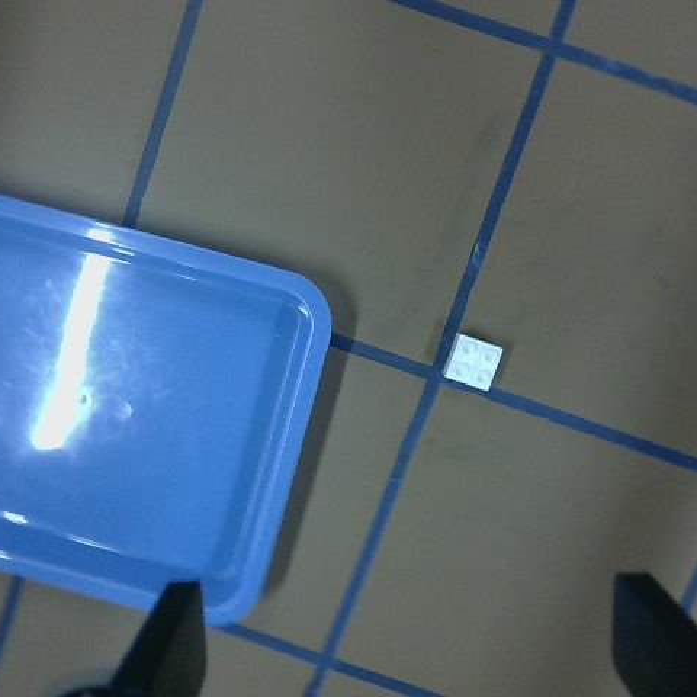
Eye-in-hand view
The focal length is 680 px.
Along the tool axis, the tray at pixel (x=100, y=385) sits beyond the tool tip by 34 cm.
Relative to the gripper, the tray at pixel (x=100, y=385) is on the left.
